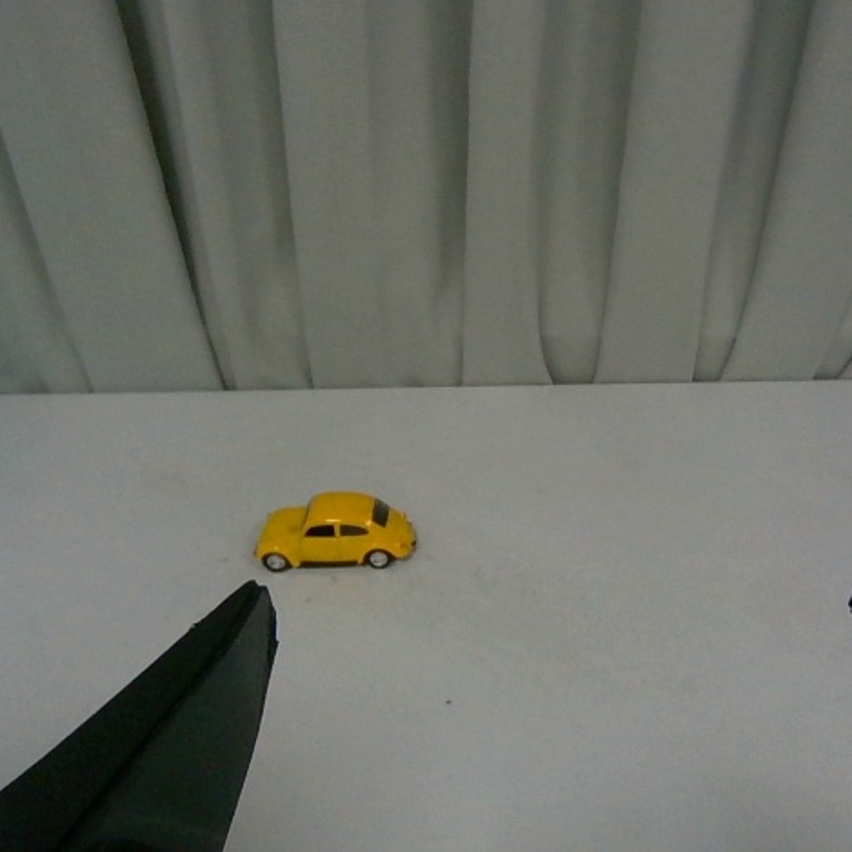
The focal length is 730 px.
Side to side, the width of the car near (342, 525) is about 4.5cm.
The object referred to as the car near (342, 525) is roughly 9.7cm long.
